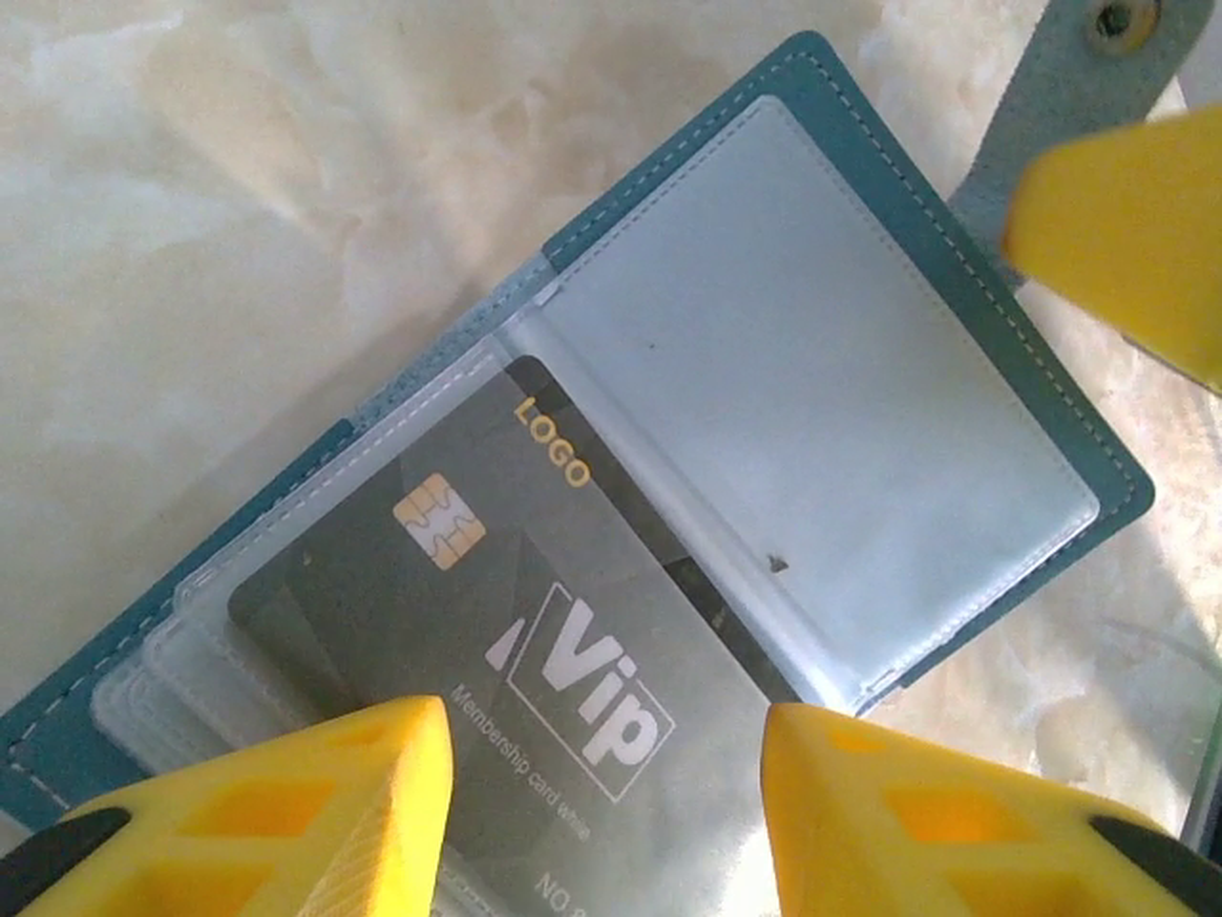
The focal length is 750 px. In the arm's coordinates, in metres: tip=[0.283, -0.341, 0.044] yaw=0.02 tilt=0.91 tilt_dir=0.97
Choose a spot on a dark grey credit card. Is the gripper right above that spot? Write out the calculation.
Dark grey credit card: at (480, 593)
Spot straight below the gripper: (550, 730)
Gap right in the picture ≈ -0.012 m
Gap up in the picture ≈ 0.018 m
Picture right, in the arm's axes = (cos(yaw), sin(yaw)) = (cos(0.02), sin(0.02)) = (1.000, 0.020)
Picture up, in the arm's axes = (-sin(yaw), cos(yaw)) = (-0.020, 1.000)
Move = gap right × picture right + gap up × picture up = -0.012 × (1.000, 0.020) + 0.018 × (-0.020, 1.000) = (-0.012, 0.018) m
Goal = tip + move = (0.283, -0.341) + (-0.012, 0.018) = (0.271, -0.323) m
Distance to move = √((-0.012)² + 0.018²) = 0.022 m
Lined up (within 0.02 m)? 0.022 ≥ 0.02, so no
